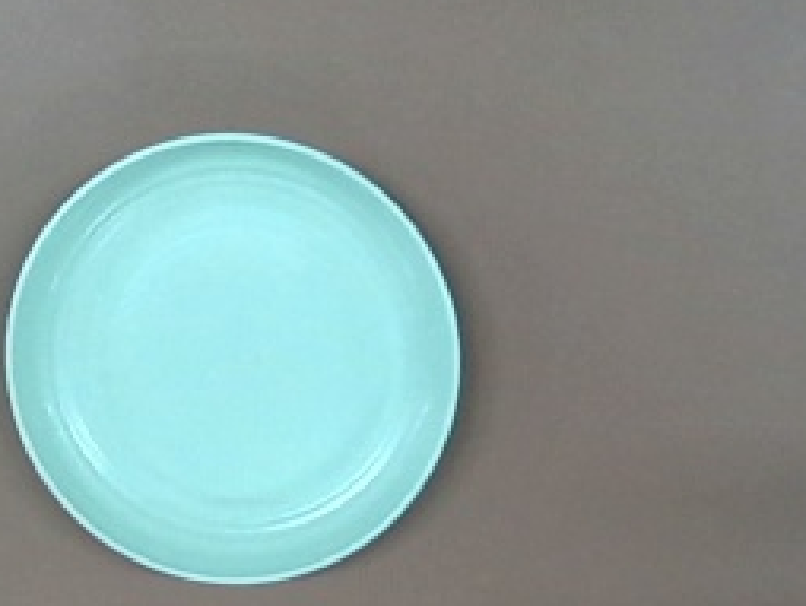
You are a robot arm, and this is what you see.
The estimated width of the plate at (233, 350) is 19.8 centimeters.
